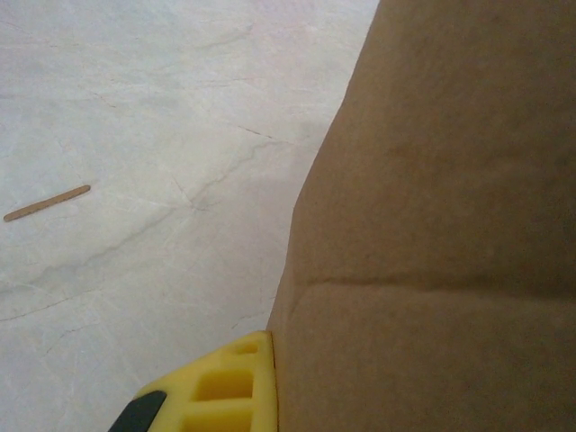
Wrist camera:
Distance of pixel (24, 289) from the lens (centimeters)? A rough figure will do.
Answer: 15 centimeters
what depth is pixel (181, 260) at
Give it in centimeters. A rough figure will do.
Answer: 16 centimeters
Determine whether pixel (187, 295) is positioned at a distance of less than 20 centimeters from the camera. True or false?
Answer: true
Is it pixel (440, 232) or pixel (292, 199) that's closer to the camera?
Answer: pixel (440, 232)
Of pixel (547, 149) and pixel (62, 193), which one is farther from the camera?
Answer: pixel (62, 193)
